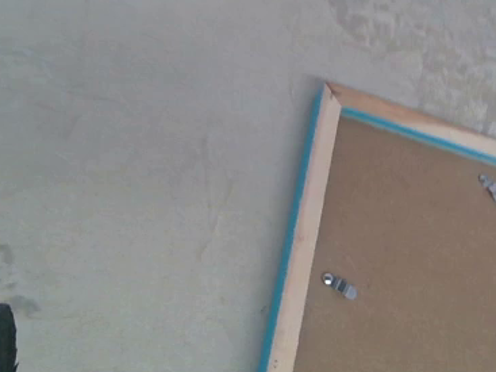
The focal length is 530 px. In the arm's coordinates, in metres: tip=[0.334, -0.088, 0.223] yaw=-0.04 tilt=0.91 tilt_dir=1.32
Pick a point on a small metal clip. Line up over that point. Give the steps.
Small metal clip: at (338, 284)
Spot straight below the gripper: (160, 370)
Error right in the picture ≈ 0.102 m
Error up in the picture ≈ 0.048 m
Picture right, in the arm's axes = (cos(yaw), sin(yaw)) = (cos(-0.04), sin(-0.04)) = (0.999, -0.040)
Picture up, in the arm's axes = (-sin(yaw), cos(yaw)) = (0.040, 0.999)
Move = error right × picture right + error up × picture up = 0.102 × (0.999, -0.040) + 0.048 × (0.040, 0.999) = (0.104, 0.044) m
Goal = tip + move = (0.334, -0.088) + (0.104, 0.044) = (0.438, -0.044) m
Distance to move = √(0.104² + 0.044²) = 0.113 m
Lined up already (within 0.02 m)? 0.113 ≥ 0.02, so no
